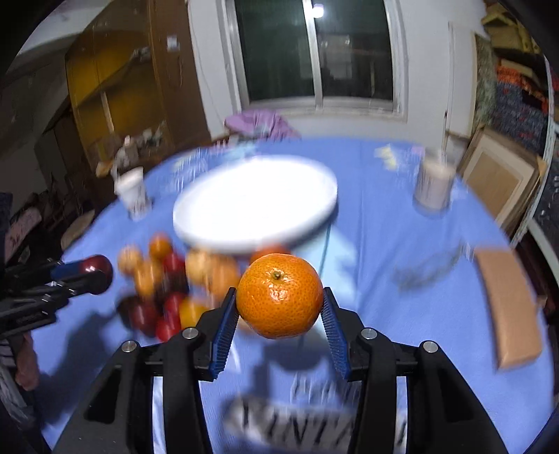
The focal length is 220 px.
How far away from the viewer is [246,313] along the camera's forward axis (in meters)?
0.106

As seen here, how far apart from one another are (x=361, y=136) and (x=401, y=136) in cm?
27.8

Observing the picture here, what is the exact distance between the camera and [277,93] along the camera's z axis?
1.290 meters

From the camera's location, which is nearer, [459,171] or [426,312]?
[426,312]

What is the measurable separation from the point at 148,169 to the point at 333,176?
115.1cm

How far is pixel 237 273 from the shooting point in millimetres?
189

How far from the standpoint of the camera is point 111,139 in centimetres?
134.0

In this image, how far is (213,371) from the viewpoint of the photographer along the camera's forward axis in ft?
0.204

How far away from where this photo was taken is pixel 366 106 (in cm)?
116.6

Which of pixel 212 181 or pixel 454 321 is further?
pixel 212 181

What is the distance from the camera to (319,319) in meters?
0.191

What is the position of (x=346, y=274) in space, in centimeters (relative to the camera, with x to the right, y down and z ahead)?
(7.2, 4.0, 22.7)

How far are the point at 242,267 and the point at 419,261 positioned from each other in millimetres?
217

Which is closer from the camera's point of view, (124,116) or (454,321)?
(454,321)

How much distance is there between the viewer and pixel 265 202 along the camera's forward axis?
0.349 meters

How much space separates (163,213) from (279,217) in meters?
0.245

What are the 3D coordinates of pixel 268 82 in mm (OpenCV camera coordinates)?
(-86, -1113, 1244)

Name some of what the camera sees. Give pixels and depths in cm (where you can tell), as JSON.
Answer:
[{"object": "orange mandarin", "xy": [280, 294], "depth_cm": 10.1}, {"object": "brown flat box", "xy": [510, 307]}]
